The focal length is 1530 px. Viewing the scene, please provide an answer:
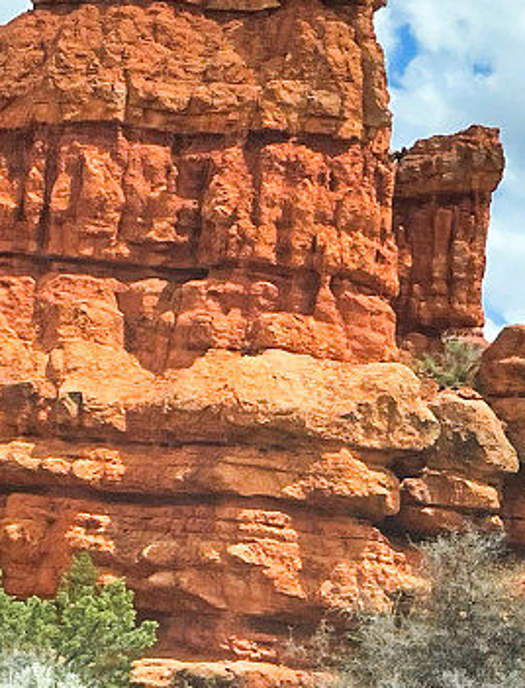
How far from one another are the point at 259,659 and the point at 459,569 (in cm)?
597

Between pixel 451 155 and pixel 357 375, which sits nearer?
pixel 357 375

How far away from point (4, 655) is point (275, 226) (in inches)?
621

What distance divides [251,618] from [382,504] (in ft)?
12.2

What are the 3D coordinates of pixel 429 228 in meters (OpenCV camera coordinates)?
(5.21, -3.59, 47.45)

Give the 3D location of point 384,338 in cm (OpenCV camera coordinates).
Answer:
(293, -14, 3673)

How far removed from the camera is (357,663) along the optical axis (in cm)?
2642

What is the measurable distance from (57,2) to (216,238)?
25.2ft

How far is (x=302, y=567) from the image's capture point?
1277 inches

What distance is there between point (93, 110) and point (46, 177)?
6.42 feet

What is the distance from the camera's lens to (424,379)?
38.7m

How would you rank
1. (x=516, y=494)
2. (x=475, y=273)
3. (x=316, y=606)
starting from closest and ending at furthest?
(x=316, y=606), (x=516, y=494), (x=475, y=273)

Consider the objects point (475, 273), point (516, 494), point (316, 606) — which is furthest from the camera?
point (475, 273)

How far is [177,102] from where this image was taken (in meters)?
36.5

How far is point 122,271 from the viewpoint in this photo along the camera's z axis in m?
36.7

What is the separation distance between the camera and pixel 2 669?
1922 cm

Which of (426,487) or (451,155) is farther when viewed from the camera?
(451,155)

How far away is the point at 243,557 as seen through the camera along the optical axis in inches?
1253

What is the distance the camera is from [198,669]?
31.1m

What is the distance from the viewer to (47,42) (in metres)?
37.8

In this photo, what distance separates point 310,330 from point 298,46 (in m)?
6.94

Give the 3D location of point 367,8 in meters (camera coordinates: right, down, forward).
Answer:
(2.55, -8.20, 37.09)
